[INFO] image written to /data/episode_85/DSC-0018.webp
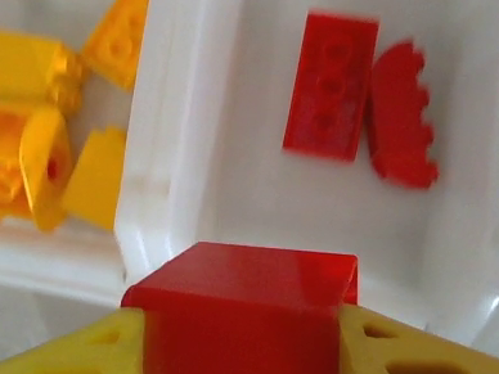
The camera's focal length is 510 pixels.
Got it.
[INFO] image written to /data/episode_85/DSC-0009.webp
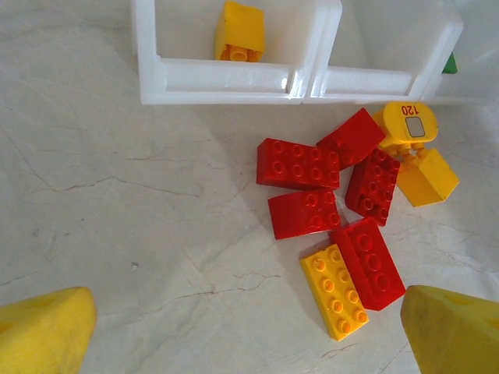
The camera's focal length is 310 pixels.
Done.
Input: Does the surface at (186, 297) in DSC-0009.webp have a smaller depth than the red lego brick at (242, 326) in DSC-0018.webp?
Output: no
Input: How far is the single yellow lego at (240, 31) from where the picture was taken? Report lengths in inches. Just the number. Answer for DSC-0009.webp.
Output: 8.9
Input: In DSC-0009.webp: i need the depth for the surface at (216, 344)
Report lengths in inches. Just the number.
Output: 7.9
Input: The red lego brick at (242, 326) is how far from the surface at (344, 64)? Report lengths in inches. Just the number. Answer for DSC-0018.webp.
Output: 6.5
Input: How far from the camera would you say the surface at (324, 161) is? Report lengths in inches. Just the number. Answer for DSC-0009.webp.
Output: 9.4
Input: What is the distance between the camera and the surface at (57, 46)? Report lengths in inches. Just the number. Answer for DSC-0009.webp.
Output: 8.4
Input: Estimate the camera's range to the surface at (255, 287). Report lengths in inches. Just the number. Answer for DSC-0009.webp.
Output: 8.6
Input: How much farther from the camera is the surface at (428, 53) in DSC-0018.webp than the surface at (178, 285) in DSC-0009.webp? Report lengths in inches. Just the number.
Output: 1.4
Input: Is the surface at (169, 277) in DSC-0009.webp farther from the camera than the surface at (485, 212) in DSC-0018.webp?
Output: yes
